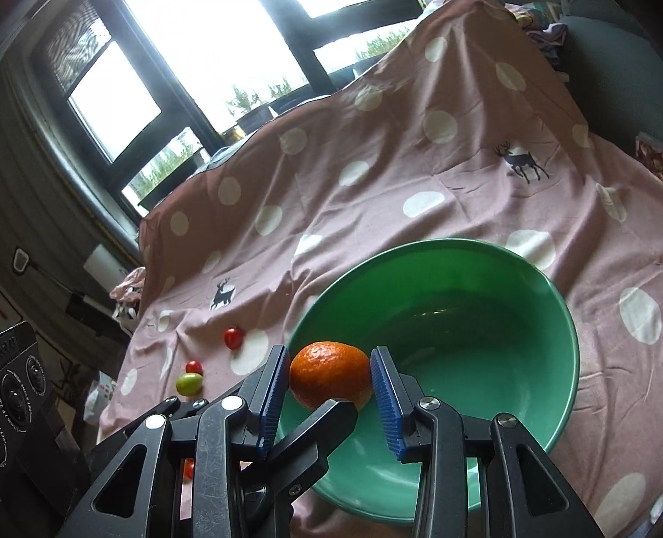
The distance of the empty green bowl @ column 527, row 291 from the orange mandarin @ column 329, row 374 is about 15.0 centimeters.
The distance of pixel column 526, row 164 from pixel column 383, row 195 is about 25.5 centimeters.
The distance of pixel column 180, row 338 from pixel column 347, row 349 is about 38.6 centimeters.
